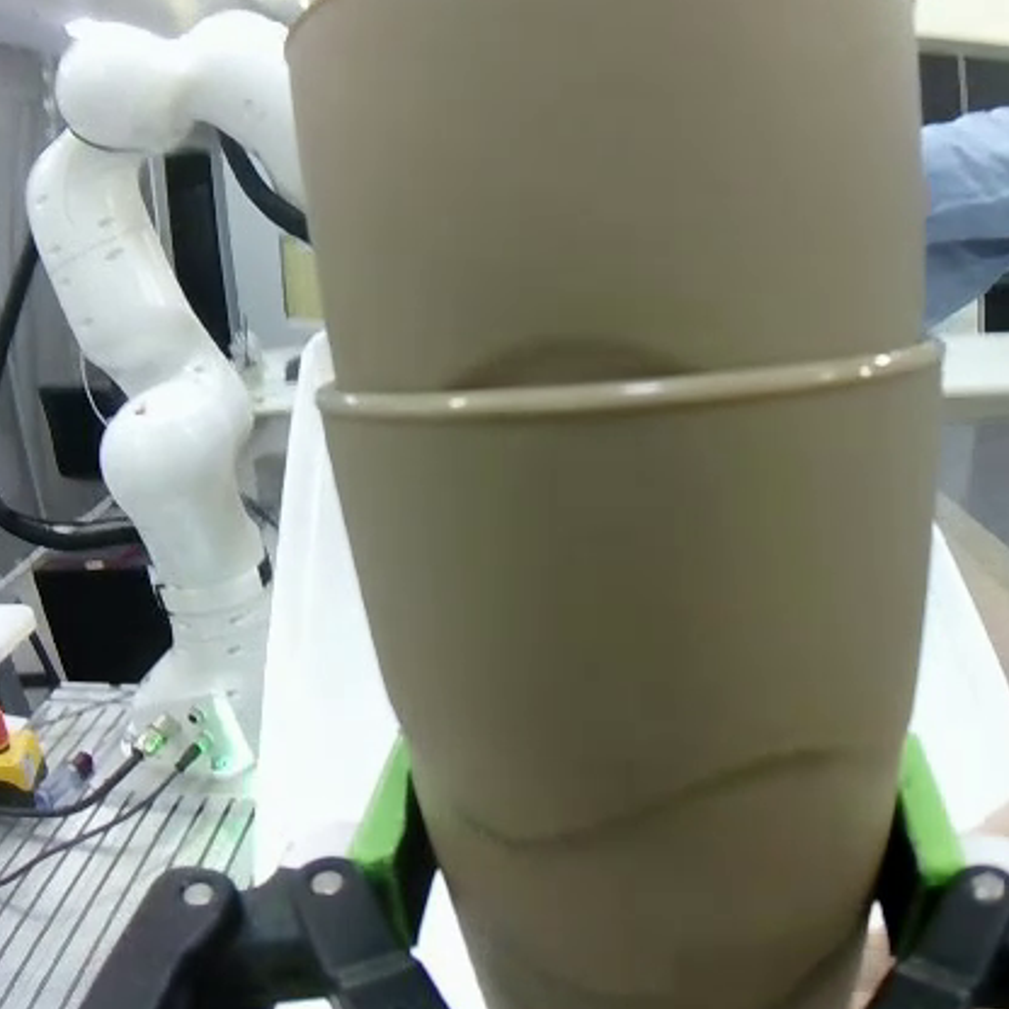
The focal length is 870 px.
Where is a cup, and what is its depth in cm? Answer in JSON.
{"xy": [593, 563], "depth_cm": 8.1}
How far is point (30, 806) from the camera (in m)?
0.715
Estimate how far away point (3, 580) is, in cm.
344.6
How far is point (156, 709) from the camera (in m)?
0.788
